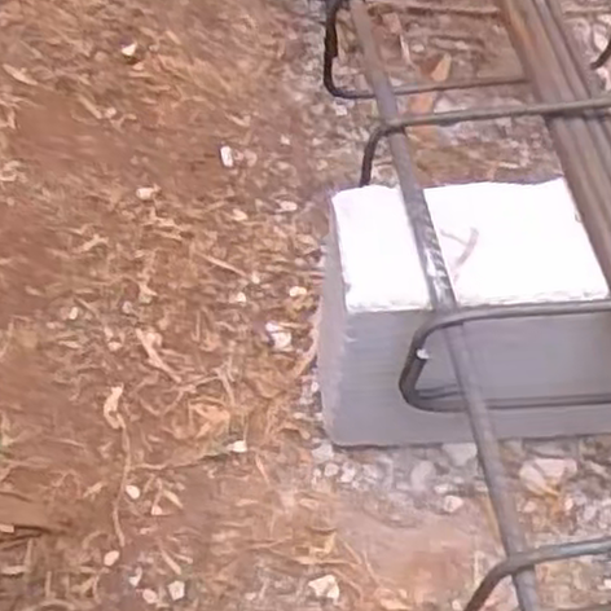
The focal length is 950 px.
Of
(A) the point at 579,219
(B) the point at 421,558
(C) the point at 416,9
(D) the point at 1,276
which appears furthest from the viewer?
(C) the point at 416,9

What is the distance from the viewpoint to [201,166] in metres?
0.921

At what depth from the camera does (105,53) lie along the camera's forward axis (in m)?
0.988

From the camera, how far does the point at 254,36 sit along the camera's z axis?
1016 millimetres

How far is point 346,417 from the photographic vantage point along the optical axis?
705 mm

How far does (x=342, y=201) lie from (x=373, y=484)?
0.236m

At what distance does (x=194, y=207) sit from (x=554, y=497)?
41.0 centimetres

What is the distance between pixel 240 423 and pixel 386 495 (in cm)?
13.1

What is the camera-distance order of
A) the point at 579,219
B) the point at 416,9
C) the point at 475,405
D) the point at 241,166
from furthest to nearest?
the point at 416,9 → the point at 241,166 → the point at 579,219 → the point at 475,405

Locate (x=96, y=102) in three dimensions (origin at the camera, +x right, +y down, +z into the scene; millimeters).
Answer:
(-207, -200, 955)

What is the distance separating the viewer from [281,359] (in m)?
0.803

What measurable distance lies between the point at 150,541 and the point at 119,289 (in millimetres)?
232

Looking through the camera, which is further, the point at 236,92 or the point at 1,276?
the point at 236,92

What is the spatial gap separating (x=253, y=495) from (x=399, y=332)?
20.2 cm

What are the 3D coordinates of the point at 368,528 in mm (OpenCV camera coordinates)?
(48, 171, 721)

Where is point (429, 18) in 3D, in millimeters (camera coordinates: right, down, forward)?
(133, -307, 1044)

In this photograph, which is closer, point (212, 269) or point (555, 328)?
point (555, 328)

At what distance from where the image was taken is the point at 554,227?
62.6 cm

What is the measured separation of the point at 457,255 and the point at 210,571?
0.982ft

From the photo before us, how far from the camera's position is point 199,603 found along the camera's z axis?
2.251ft

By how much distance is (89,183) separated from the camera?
895 millimetres

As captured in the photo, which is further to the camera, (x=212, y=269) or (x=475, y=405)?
(x=212, y=269)

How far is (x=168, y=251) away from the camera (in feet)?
2.807
